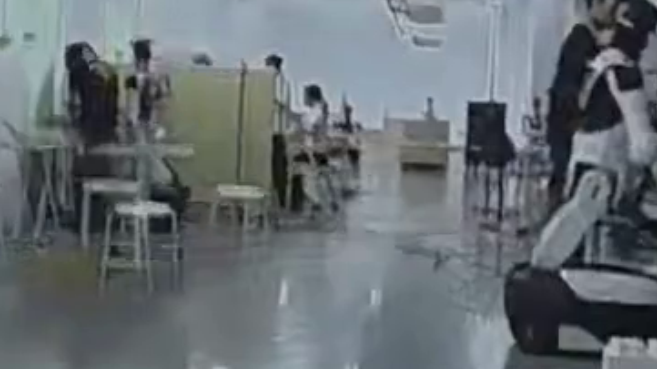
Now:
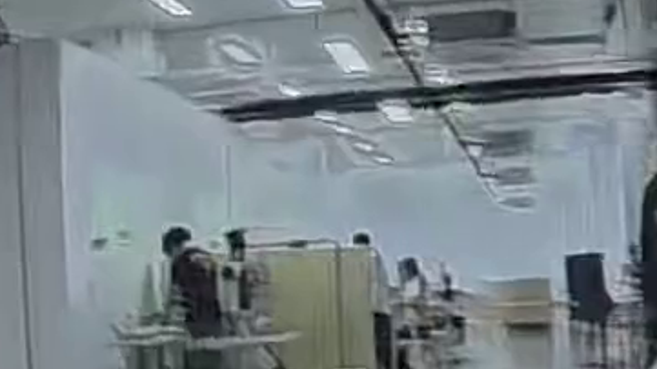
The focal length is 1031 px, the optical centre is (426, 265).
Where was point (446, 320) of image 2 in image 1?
[343, 151]
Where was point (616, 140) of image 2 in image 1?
out of view
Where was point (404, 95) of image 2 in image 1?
out of view
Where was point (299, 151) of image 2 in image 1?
out of view
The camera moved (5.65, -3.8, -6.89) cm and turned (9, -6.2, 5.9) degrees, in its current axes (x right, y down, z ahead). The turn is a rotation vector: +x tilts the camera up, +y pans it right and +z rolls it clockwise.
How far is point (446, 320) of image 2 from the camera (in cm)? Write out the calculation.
Match in image 1: (343, 151)
Lens distortion: small
Corrected for the turn = (343, 151) rotated by (-9, 6.2, -5.9) degrees = (452, 317)
Parallax in x = 452 − 446 = 6 px, too small to triangulate
Depth by eye ≈ 745.9 cm
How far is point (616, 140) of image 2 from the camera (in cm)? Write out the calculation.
Match in image 1: out of view, so can't triangulate
Depth by eye ≈ 777.7 cm
